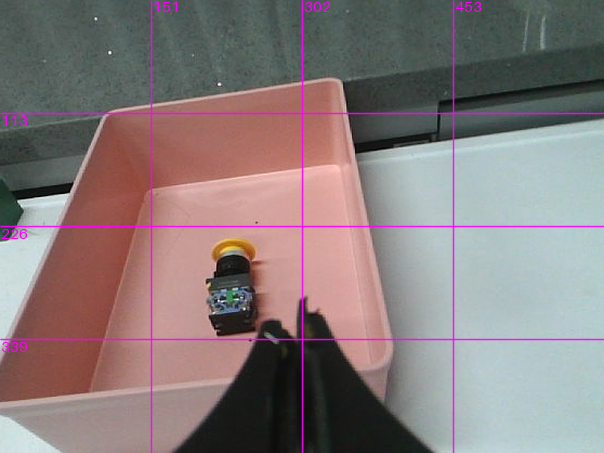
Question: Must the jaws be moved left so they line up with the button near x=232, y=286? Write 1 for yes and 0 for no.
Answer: 1

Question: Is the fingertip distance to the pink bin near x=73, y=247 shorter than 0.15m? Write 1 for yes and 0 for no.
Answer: 0

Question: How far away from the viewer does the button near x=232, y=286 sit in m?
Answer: 0.431

